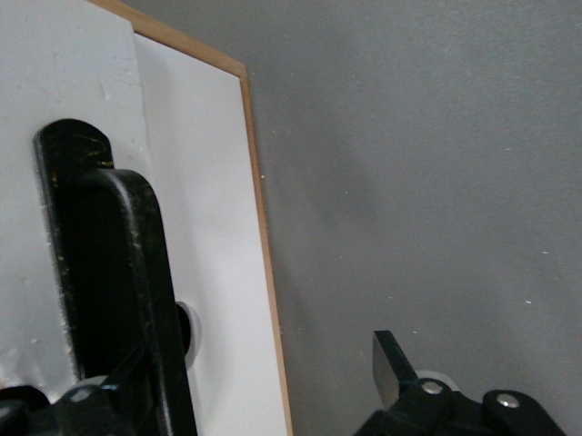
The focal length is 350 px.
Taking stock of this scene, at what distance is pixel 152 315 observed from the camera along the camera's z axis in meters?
0.126

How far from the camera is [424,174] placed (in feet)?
0.764

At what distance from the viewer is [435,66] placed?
0.222 metres

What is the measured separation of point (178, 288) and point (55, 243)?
0.066 metres

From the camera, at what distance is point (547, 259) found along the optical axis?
0.209 meters

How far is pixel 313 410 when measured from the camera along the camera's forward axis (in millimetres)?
292

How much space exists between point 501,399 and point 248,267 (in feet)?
0.598

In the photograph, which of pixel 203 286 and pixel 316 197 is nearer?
pixel 203 286

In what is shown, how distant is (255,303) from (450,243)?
14.2cm

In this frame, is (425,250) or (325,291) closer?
(425,250)

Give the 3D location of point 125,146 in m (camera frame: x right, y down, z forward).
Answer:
(-0.080, -0.036, 0.167)

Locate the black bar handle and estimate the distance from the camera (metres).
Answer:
(109, 272), 0.140 metres

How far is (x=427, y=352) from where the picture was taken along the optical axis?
0.808 ft

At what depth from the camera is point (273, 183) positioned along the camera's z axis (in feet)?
0.921

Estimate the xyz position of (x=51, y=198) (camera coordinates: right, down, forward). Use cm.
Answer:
(-9.1, -0.9, 13.2)

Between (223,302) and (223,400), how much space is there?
58mm

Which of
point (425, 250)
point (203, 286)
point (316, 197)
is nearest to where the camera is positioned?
point (203, 286)

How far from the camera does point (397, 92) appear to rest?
0.765 ft
